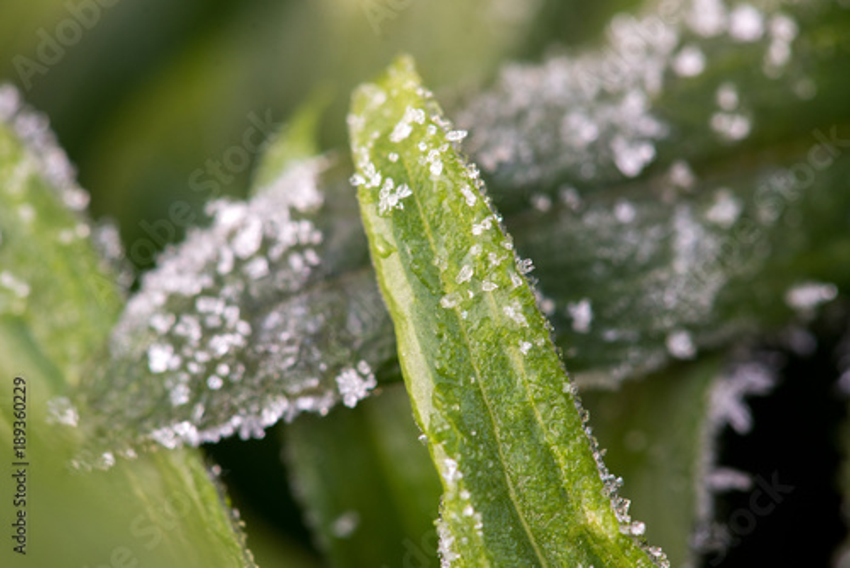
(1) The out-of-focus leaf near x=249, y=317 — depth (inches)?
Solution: 1.5 in
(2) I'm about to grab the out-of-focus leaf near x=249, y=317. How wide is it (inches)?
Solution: 0.3 in
